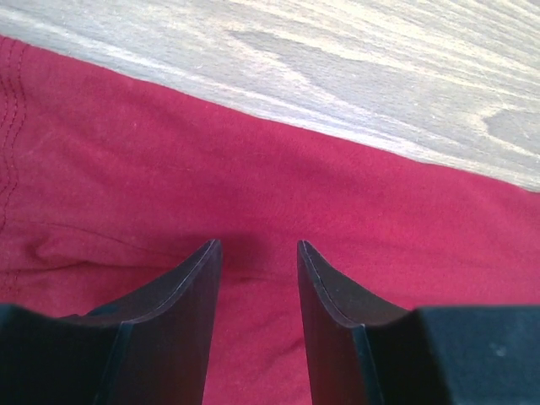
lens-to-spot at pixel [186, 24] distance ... 17 cm
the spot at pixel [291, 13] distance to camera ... 19 cm
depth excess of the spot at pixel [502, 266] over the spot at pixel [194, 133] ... 8 cm
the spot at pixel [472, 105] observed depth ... 23 cm
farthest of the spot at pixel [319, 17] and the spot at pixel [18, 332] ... the spot at pixel [319, 17]
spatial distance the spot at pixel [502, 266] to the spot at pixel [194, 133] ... 24 cm
